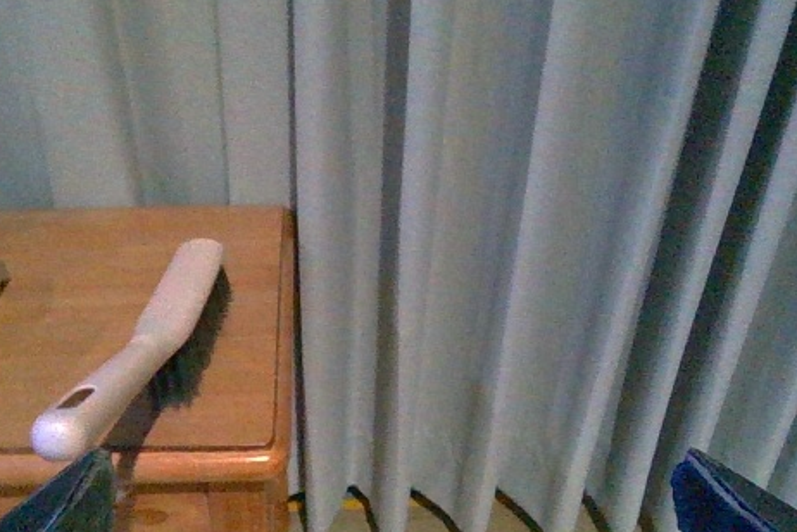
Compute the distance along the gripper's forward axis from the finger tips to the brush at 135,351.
10 in.
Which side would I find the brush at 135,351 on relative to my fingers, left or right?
Left.
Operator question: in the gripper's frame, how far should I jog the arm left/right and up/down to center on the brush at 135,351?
5 in to the left / 5 in down.
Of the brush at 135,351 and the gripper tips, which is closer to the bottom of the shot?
The gripper tips.
